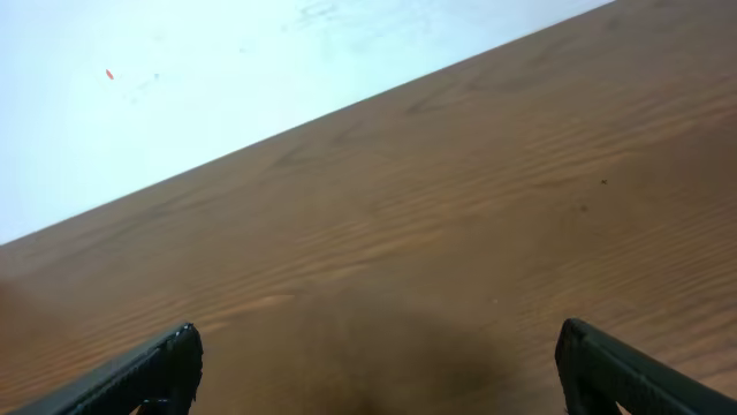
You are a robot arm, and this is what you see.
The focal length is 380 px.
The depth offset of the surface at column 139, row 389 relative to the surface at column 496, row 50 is -545 millimeters.
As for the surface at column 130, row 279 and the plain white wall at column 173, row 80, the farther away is the plain white wall at column 173, row 80.
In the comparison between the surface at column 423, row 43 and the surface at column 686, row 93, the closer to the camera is the surface at column 686, row 93.
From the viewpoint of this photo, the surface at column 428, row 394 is 231 millimeters away.
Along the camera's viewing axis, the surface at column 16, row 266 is 522 millimeters out.
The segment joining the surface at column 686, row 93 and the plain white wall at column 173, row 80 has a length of 637 millimeters.
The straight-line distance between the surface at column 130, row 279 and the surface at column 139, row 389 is 419 millimeters.
